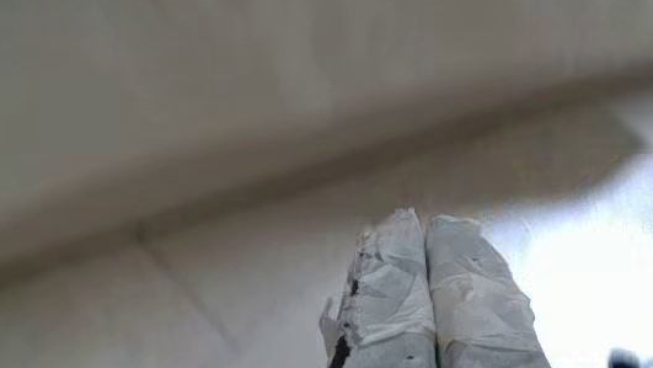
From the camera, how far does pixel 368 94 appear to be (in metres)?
0.59

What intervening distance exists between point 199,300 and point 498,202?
0.31 metres

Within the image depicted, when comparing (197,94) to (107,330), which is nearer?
(197,94)

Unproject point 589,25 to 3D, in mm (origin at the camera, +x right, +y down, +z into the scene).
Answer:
(186, -110, 576)

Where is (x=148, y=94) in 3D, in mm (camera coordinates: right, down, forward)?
(-111, -54, 517)

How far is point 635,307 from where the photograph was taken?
0.78 m

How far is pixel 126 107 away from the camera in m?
0.53

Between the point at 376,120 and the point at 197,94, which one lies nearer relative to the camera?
the point at 197,94

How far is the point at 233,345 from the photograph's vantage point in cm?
76.2

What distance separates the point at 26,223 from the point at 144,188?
98mm

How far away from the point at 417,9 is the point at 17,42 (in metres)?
0.24

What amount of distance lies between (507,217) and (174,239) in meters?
0.33

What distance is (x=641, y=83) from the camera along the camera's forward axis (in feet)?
2.80

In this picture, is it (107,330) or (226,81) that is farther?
(107,330)

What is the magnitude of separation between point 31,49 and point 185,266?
37.0 cm

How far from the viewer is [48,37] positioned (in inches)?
17.55

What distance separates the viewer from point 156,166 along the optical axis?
64.4 centimetres

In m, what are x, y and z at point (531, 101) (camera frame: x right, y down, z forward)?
(0.207, -0.081, 0.816)

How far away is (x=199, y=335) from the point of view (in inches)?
30.12

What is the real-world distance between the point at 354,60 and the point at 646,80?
0.45m

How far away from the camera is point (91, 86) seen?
0.49 metres
